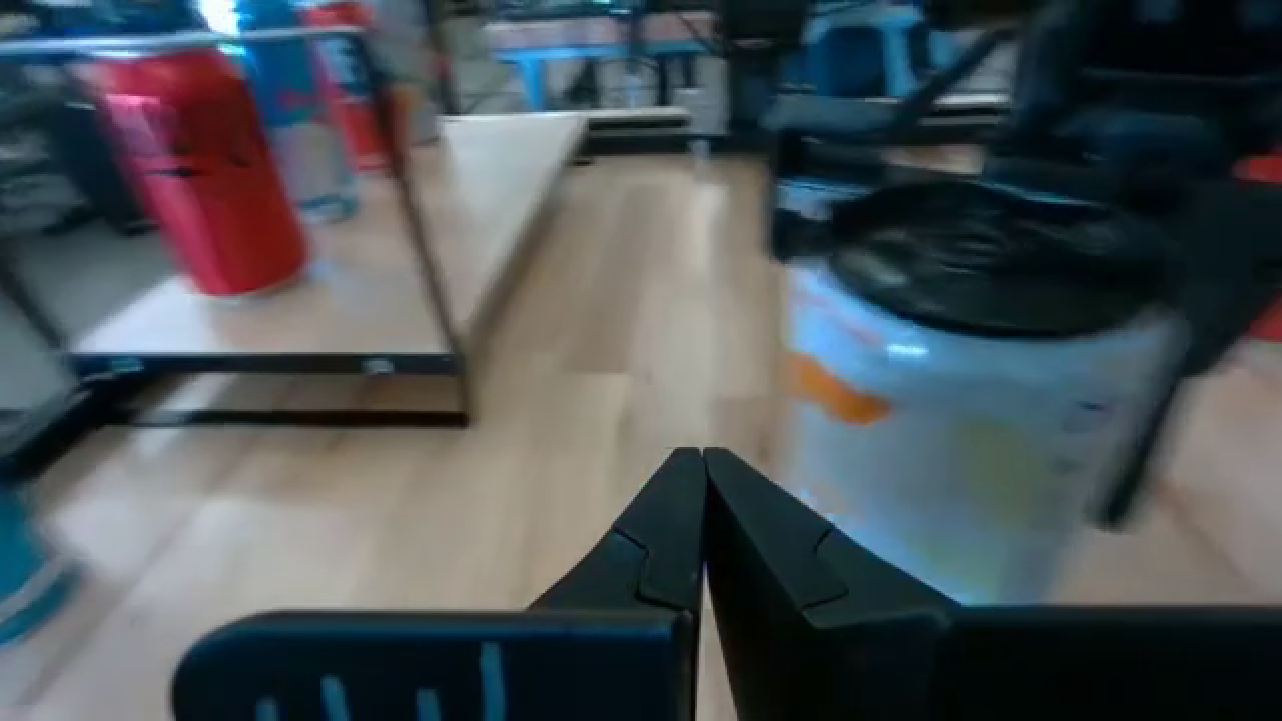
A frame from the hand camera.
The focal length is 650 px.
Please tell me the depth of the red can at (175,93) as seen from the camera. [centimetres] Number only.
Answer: 28.5
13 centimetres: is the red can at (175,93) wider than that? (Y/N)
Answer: N.
